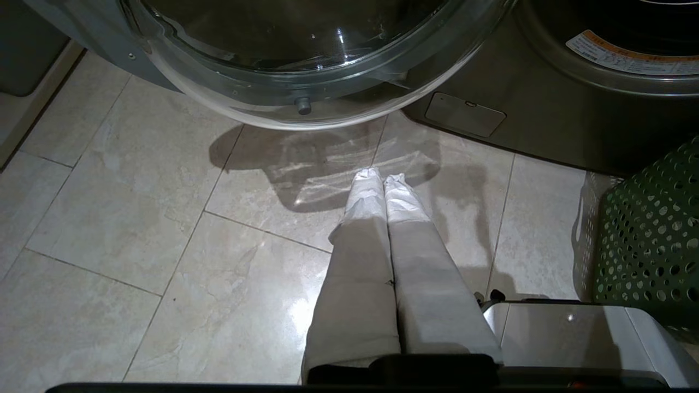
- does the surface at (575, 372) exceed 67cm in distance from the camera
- No
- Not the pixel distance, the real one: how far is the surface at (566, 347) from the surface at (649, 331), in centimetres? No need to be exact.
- 14cm
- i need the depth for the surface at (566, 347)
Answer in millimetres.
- 529mm
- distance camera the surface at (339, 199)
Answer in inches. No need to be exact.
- 34in
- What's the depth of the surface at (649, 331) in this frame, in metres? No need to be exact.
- 0.54m
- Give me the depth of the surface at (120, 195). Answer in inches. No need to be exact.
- 34in
